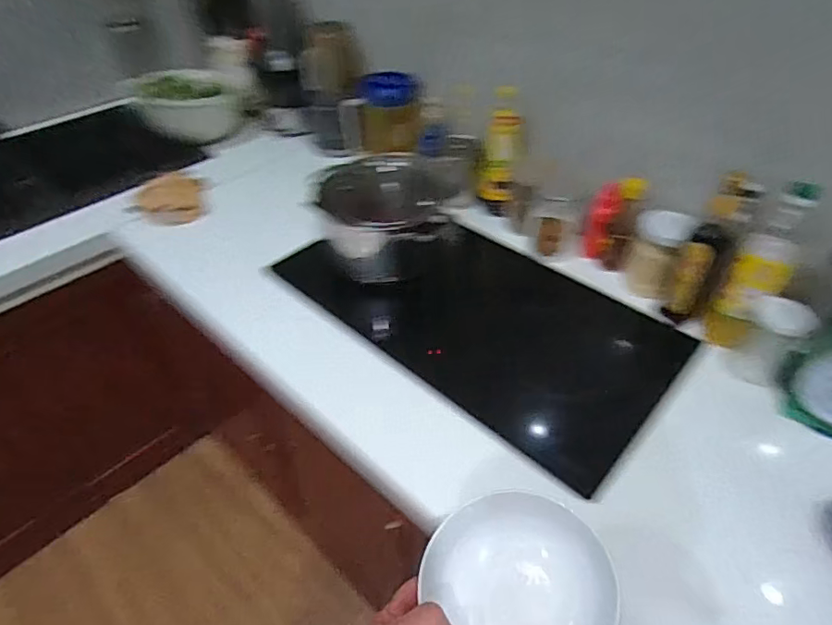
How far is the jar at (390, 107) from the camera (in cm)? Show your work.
Edges: (390, 71), (390, 153)
Actual size ≈ 18.1 cm
Size in the image = 153 - 71 = 82 px
Focal length ≈ 530 px
Distance = focal length * actual size / size in the image = 530 * 18.1 / 82 = 117.0 cm
